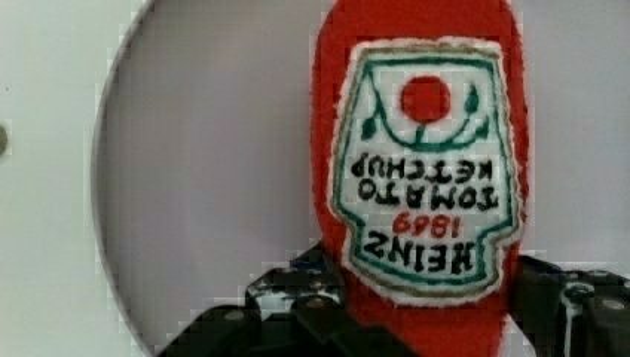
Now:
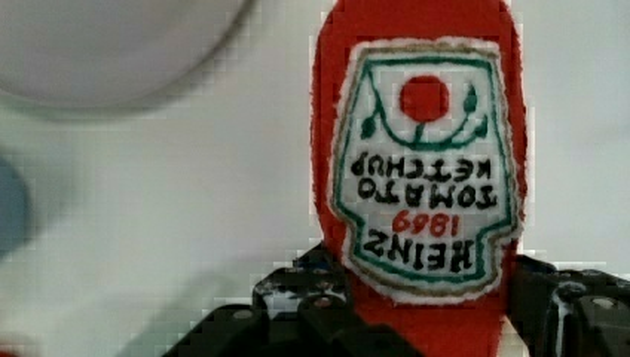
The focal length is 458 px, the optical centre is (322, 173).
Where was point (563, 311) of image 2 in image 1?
on the gripper
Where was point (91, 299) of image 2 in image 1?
out of view
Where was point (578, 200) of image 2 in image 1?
out of view
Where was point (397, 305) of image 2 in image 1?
moved
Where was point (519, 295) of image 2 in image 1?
on the gripper
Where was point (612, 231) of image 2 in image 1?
out of view
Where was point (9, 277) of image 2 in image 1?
out of view
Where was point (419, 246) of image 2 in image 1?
moved
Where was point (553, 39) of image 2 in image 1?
out of view
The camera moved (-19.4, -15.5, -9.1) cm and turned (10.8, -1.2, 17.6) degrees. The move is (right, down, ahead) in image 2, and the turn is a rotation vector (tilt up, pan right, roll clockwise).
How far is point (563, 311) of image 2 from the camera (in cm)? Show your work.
Same point in image 1: it moves with the camera, so can't triangulate
Depth by eye ≈ 11.5 cm
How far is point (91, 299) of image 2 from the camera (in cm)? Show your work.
Same point in image 1: out of view, so can't triangulate
Depth by eye ≈ 27.6 cm
